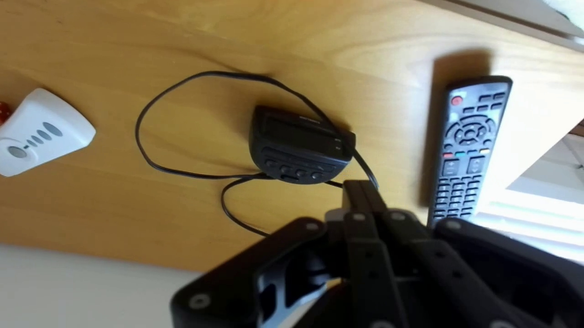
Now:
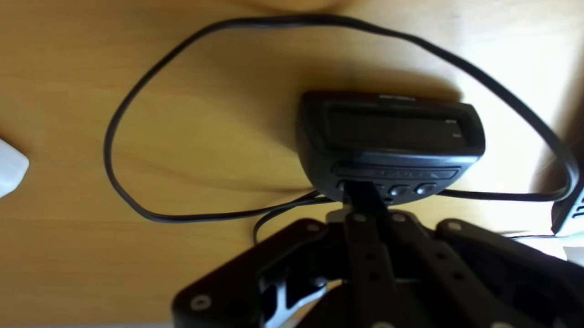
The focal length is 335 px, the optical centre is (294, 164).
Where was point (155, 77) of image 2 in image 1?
[172, 94]
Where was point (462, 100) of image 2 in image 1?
[350, 130]
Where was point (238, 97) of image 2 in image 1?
[217, 111]
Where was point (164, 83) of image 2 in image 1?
[177, 98]
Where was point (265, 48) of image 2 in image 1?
[232, 87]
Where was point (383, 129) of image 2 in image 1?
[291, 140]
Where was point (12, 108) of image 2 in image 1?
[93, 100]
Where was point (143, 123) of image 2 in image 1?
[162, 118]
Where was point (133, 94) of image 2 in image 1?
[159, 102]
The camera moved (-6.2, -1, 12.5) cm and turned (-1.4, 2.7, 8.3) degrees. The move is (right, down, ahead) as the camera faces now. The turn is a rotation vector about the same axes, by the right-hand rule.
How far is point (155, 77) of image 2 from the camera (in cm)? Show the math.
Same point in image 1: (172, 94)
Lens distortion: small
Without the rotation = (172, 94) rotated by (1.4, -2.7, -8.3) degrees = (143, 104)
Disparity in y = 104 - 77 = 27 px
Pixels from centre = 104 - 164 = -60 px
Depth = (focal length * move down - pixels from centre * move ahead) / disparity = (335 * (-1) - (-60) * 12.5) / 27 = (-335 - (-750)) / 27 = 415 / 27 = 15.4 cm
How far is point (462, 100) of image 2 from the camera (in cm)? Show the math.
Same point in image 1: (350, 130)
Lens distortion: small
Without the rotation = (350, 130) rotated by (1.4, -2.7, -8.3) degrees = (328, 115)
Disparity in x = 328 - 462 = -134 px
Pixels from centre = 328 - 294 = 34 px
Depth = (focal length * move right - pixels from centre * move ahead) / disparity = (335 * (-6.2) - 34 * 12.5) / (-134) = (-2077 - 425) / (-134) = -2502 / (-134) = 18.7 cm
